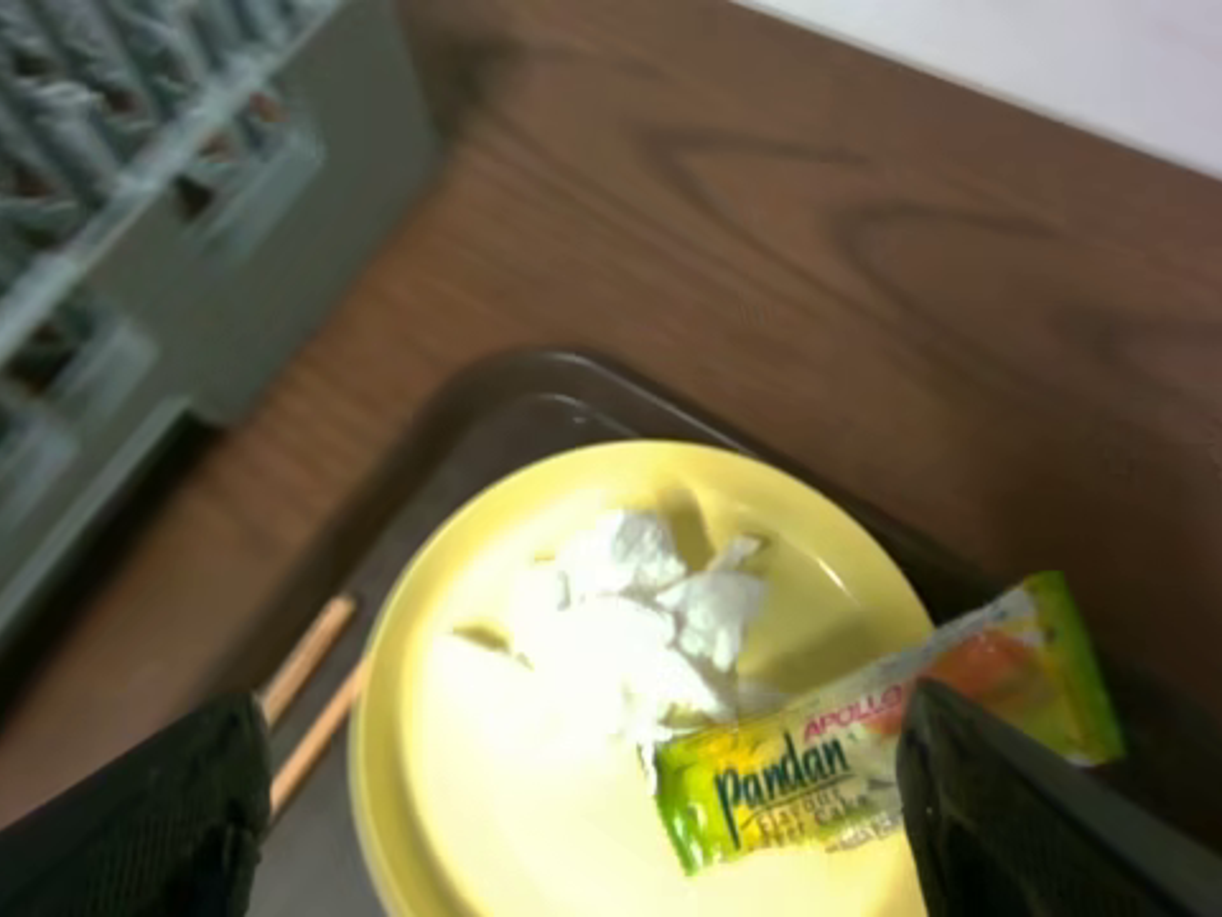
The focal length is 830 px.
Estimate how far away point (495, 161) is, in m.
0.380
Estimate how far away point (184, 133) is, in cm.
25.7
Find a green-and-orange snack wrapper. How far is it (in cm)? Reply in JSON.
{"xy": [775, 780], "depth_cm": 24.8}
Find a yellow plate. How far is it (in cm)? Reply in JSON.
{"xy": [505, 816], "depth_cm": 26.0}
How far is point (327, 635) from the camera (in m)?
0.283
